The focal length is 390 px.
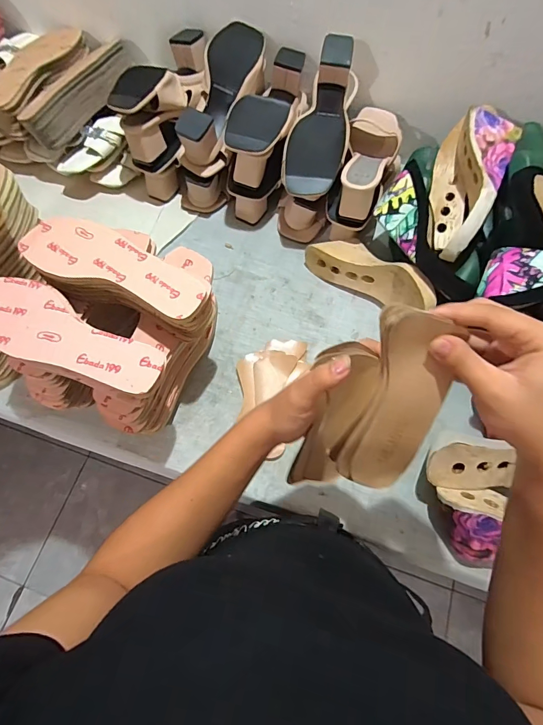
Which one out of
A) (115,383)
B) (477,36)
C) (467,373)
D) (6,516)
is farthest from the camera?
(6,516)

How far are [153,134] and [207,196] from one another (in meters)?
0.13

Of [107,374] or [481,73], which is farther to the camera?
[481,73]

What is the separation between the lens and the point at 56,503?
4.188 ft

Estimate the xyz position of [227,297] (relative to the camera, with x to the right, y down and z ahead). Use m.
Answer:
(-0.075, -0.111, 0.670)

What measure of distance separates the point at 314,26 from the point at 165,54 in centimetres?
29.0

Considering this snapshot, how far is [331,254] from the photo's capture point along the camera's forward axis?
0.64 m

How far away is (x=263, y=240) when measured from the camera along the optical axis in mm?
714

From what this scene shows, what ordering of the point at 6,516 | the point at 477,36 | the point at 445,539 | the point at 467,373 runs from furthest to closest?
1. the point at 6,516
2. the point at 477,36
3. the point at 445,539
4. the point at 467,373

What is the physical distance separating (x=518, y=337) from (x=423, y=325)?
55 millimetres

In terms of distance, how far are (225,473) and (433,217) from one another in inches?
20.88

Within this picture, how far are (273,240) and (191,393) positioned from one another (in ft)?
1.05

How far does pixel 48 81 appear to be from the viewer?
696 mm

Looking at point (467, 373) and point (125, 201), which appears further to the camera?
point (125, 201)

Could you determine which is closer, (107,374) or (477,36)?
(107,374)

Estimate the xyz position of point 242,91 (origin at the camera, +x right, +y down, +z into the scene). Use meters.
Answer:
(-0.047, -0.435, 0.629)

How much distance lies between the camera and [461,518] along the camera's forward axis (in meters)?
0.47

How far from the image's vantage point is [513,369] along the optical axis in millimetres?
243

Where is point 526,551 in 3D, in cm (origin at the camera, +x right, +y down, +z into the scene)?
(17.3, 12.8, 26.6)

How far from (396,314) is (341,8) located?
0.72 m

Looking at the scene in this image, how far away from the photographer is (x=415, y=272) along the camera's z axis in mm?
552

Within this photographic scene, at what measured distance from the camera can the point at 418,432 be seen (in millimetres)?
295

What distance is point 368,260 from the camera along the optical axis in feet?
2.05
